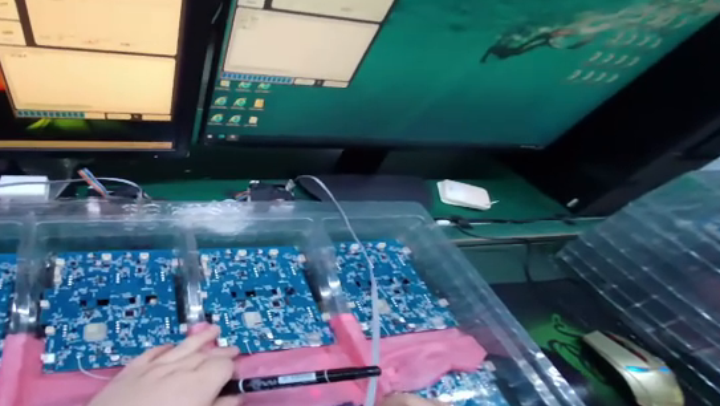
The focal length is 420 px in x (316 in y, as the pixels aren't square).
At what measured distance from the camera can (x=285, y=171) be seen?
630 millimetres

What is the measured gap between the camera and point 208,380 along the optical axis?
24.2 cm

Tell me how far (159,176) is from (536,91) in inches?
19.90

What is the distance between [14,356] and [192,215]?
211mm

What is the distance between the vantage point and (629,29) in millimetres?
551

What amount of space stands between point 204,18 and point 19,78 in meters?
0.174

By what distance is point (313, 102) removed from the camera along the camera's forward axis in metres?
0.481

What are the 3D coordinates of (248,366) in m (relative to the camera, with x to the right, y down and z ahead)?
(-0.088, 0.174, 0.316)

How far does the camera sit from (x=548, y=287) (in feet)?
2.097

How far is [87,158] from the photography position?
489mm

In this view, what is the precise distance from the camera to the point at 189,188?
21.69 inches

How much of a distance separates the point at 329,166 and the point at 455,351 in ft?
1.290

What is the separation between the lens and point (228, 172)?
58.2 cm

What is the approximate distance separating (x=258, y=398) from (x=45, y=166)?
435mm

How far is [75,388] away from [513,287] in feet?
1.751

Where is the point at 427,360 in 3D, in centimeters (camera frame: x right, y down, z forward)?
(5.6, 18.4, 38.6)

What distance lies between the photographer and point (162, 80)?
0.377 m

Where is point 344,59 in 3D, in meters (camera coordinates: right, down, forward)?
(-0.020, -0.187, 0.441)
